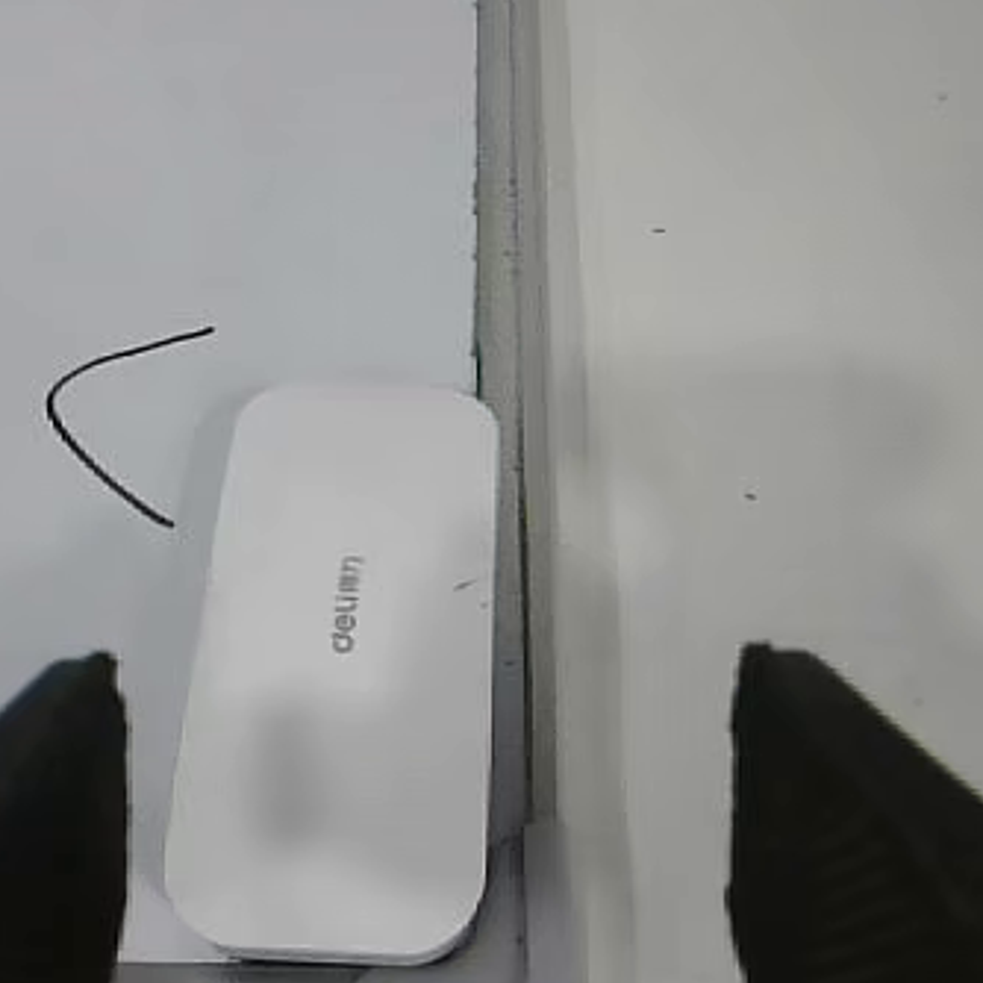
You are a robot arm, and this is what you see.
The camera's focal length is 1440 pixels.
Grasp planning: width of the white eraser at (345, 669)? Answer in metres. 0.062
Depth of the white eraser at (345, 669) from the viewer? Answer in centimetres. 29.4
